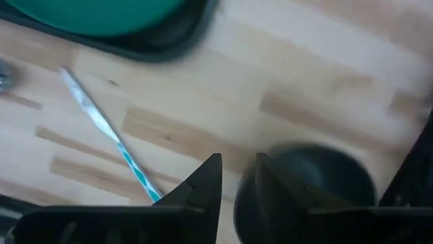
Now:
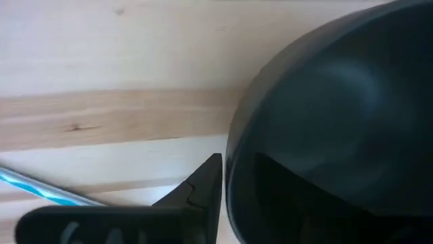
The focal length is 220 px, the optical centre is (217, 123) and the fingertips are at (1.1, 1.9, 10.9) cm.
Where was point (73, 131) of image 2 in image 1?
[165, 139]
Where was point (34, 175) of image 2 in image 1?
[133, 153]
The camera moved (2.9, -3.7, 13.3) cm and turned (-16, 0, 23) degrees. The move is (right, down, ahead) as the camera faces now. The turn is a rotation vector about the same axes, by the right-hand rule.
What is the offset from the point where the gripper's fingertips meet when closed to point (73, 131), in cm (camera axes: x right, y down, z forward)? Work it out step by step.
Same point in image 1: (165, 139)
Lens distortion: small
With the camera's turn undone = (165, 139) rotated by (16, 0, -23) degrees = (163, 98)
Disparity in x = 163 - 73 = 90 px
Pixels from centre = 163 - 217 = -54 px
Depth = (focal length · move right - pixels from centre · move ahead) / disparity = (220 · 2.9 - (-54) · 13.3) / 90 = (638 - (-718.2)) / 90 = 1356.2 / 90 = 15.1 cm
Right of the camera = (x - centre x) · depth / focal length = (73 - 217) · 15.1 / 220 = -9.9 cm
Down from the camera = (y - centre y) · depth / focal length = (131 - 123) · 15.1 / 220 = 0.5 cm
Offset = (right, down, depth) - fingertips = (-9.9, 0.5, 15.1) - (1.1, 1.9, 10.9) = (-11.0, -1.4, 4.2) cm
Is that point where the fingertips would close? no
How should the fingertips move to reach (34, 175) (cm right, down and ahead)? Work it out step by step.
Same point in image 1: (133, 153)
Lens distortion: small
With the camera's turn undone = (133, 153) rotated by (16, 0, -23) degrees = (141, 123)
Disparity in x = 141 - 34 = 107 px
Pixels from centre = 141 - 217 = -76 px
Depth = (focal length · move right - pixels from centre · move ahead) / disparity = (220 · 2.9 - (-76) · 13.3) / 107 = (638 - (-1010.8)) / 107 = 1648.8 / 107 = 15.4 cm
Right of the camera ≈ -13.0 cm
Down from the camera ≈ 3.7 cm
Offset = (right, down, depth) - fingertips = (-13.0, 3.7, 15.4) - (1.1, 1.9, 10.9) = (-14.1, 1.8, 4.5) cm
Is that point where the fingertips would close? no
